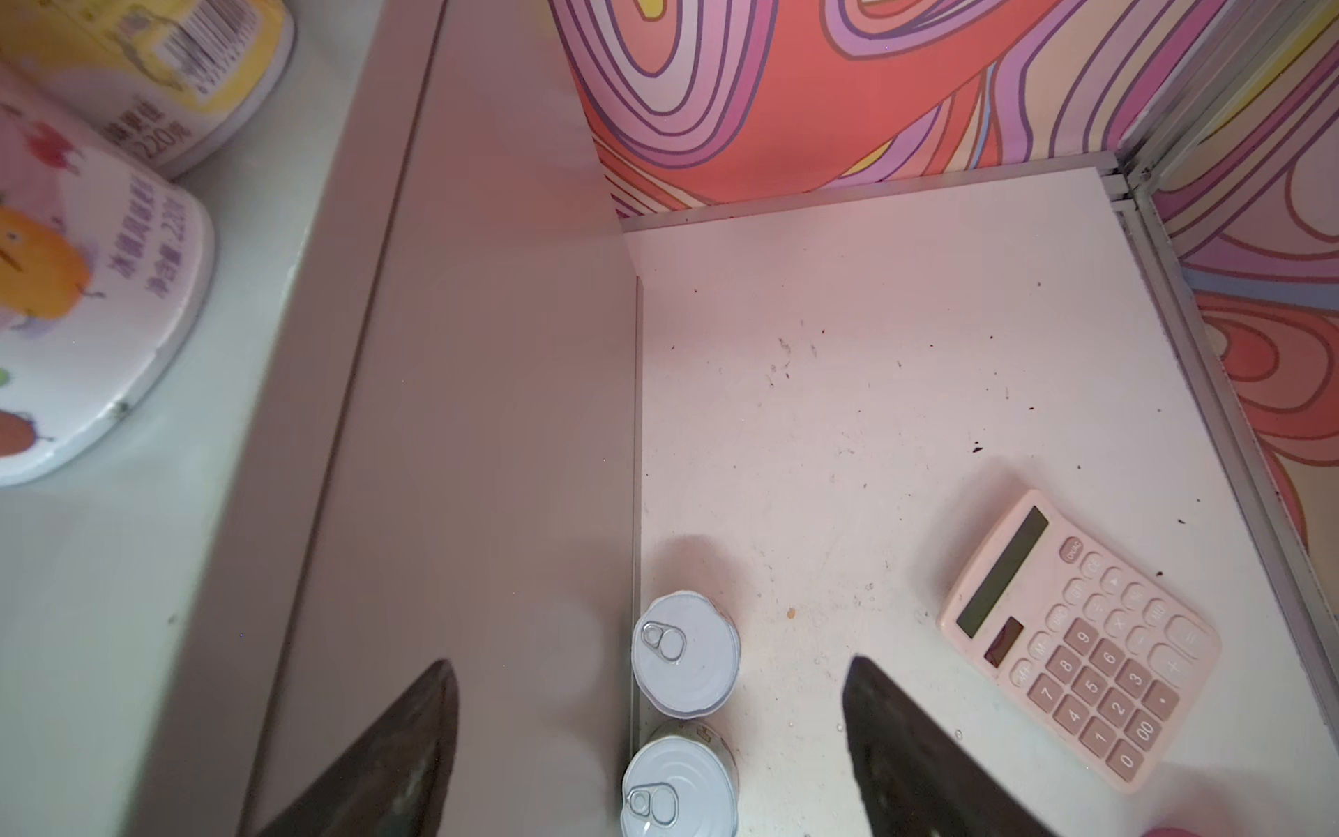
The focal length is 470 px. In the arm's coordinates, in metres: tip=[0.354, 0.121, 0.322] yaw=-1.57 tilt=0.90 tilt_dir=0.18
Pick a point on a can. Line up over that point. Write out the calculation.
Can: at (685, 637)
Where the gripper would land: (718, 651)
Gap right in the image ≈ -0.022 m
Gap up in the image ≈ 0.009 m
Image right, in the arm's axes = (cos(yaw), sin(yaw)) = (cos(-1.57), sin(-1.57)) = (0.001, -1.000)
Image up, in the arm's axes = (-sin(yaw), cos(yaw)) = (1.000, 0.001)
Move = gap right × image right + gap up × image up = -0.022 × (0.001, -1.000) + 0.009 × (1.000, 0.001) = (0.009, 0.022) m
Target = tip + move = (0.354, 0.121) + (0.009, 0.022) = (0.363, 0.143) m
Distance to move = √(0.009² + 0.022²) = 0.024 m
Lined up before moving (within 0.02 m)? 0.024 ≥ 0.02, so no
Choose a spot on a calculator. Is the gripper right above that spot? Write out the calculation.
Calculator: at (1095, 649)
Where the gripper would land: (718, 651)
Gap right in the image ≈ 0.245 m
Gap up in the image ≈ 0.000 m
Image right, in the arm's axes = (cos(yaw), sin(yaw)) = (cos(-1.57), sin(-1.57)) = (0.001, -1.000)
Image up, in the arm's axes = (-sin(yaw), cos(yaw)) = (1.000, 0.001)
Move = gap right × image right + gap up × image up = 0.245 × (0.001, -1.000) + 0.000 × (1.000, 0.001) = (0.000, -0.245) m
Target = tip + move = (0.354, 0.121) + (0.000, -0.245) = (0.354, -0.124) m
Distance to move = √(0.000² + (-0.245)²) = 0.245 m
Lined up (within 0.02 m)? 0.245 ≥ 0.02, so no
